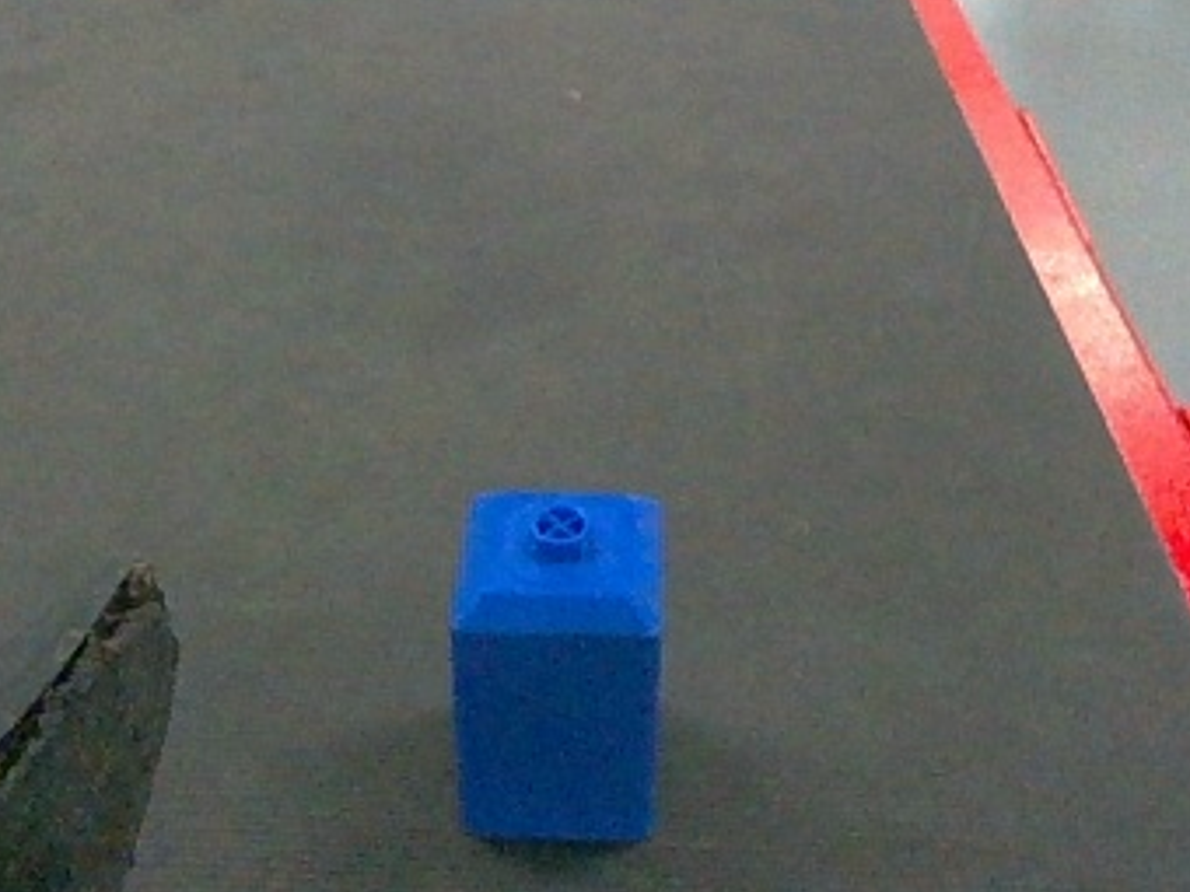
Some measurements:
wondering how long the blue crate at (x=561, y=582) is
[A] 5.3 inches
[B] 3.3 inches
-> B
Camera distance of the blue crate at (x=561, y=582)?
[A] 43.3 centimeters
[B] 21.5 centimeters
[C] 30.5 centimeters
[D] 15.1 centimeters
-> C
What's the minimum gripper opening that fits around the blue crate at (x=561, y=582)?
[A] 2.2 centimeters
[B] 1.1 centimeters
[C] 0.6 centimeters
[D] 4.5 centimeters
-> D
